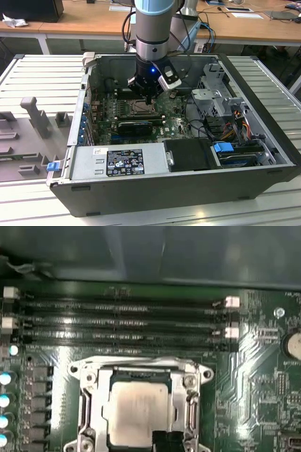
Q: What's the 3D distance the cpu cover at column 92, row 404 to the coin battery at column 299, row 346 in metres?
A: approximately 0.150 m
Q: Is the surface at column 33, row 339 at a shallower depth than the surface at column 145, row 232?
A: no
Q: What's the range from the camera to the cpu cover at column 92, row 404 in metres?
A: approximately 0.193 m
Q: Find the real distance, not the image one, between the surface at column 212, row 240 and the surface at column 33, row 339. I need it in metres.
A: approximately 0.137 m
Q: Depth estimate for the coin battery at column 299, row 346, please. I need it in metres.
A: approximately 0.200 m
Q: I'm wondering how far the surface at column 145, row 232 is from the surface at column 214, row 324. I need it in metres.
A: approximately 0.098 m
Q: Where along the depth axis is the surface at column 23, row 327, counting from the camera in metres?
A: approximately 0.192 m
Q: What's the distance between the surface at column 196, row 305 and the surface at column 23, row 327 in metres?
A: approximately 0.121 m
